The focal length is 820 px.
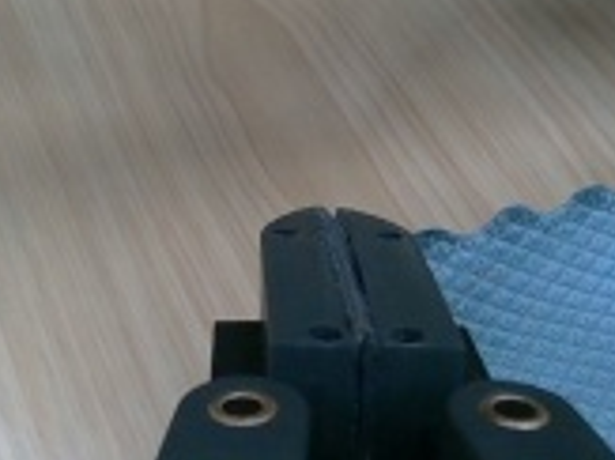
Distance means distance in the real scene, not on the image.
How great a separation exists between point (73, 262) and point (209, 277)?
26 mm

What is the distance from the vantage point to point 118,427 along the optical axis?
138mm

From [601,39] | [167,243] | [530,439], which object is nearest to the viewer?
[530,439]

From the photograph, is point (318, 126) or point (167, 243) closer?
point (167, 243)

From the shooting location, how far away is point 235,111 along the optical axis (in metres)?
0.181

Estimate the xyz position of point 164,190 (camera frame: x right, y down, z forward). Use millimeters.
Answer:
(-30, -8, 167)

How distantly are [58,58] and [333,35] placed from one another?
0.064 meters

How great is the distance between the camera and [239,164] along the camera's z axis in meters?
0.173

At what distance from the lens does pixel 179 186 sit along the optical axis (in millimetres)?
168

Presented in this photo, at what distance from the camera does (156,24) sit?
193 millimetres

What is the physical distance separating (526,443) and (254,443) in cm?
2.2

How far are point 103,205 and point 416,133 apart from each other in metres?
0.070

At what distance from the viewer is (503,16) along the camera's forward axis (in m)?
0.209

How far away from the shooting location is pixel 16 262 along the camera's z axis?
15.3cm

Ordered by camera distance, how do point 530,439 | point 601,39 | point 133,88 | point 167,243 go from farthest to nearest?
point 601,39 → point 133,88 → point 167,243 → point 530,439

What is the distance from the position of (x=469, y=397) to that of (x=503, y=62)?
141 millimetres

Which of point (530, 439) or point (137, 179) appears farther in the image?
point (137, 179)

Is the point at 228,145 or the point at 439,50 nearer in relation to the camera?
the point at 228,145

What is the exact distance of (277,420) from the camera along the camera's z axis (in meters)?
0.070

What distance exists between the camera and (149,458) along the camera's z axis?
0.136 meters

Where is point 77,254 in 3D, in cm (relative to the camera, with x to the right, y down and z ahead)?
(-4.5, 0.5, 15.6)

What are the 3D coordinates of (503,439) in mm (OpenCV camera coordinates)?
(16, 17, 68)
